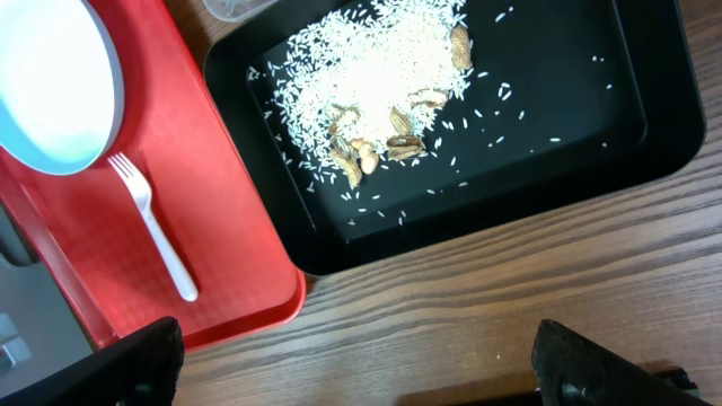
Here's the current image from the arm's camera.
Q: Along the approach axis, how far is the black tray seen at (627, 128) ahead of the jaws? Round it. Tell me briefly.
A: 16 cm.
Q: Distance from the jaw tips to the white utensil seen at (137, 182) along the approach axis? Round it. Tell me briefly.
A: Approx. 25 cm.
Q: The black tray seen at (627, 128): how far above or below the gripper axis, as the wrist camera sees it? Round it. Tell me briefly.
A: Target offset 2 cm up.
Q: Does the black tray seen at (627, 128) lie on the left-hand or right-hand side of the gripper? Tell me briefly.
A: Right, no doubt.
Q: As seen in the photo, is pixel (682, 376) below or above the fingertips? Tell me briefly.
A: In the photo, pixel (682, 376) is below the fingertips.
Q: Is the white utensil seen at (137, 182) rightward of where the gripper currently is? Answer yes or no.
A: no
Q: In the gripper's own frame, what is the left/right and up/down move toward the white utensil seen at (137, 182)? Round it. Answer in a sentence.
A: It's 21 cm left and 6 cm down in the gripper's frame.
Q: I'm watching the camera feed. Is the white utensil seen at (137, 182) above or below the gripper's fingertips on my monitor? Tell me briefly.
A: In the picture, the white utensil seen at (137, 182) is above the gripper's fingertips.
